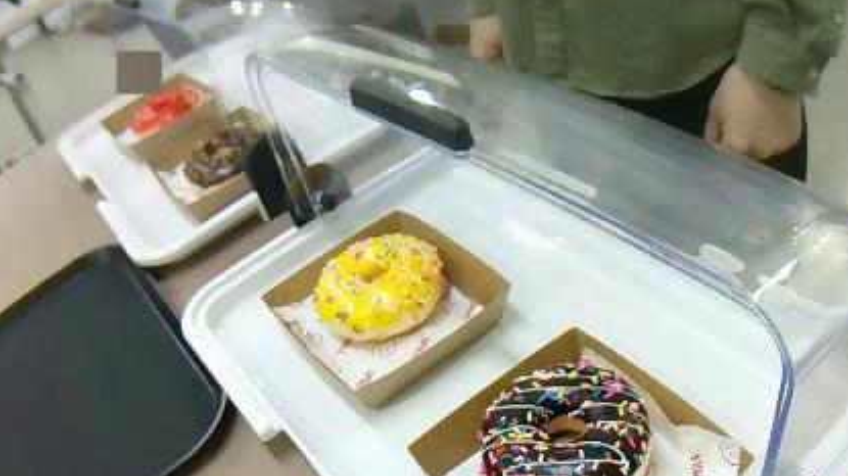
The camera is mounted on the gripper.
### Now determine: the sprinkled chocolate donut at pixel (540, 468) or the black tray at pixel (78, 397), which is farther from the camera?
black tray

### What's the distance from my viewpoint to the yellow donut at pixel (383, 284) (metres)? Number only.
0.505

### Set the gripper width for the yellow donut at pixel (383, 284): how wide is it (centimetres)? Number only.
9.0

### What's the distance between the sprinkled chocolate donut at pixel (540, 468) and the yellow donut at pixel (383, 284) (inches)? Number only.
7.5

